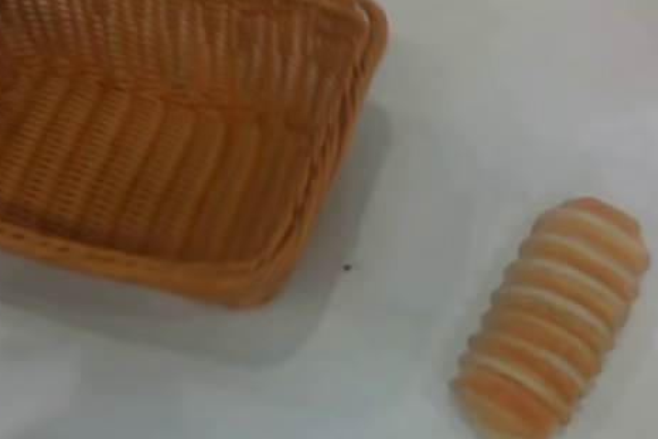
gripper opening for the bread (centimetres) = 6.3
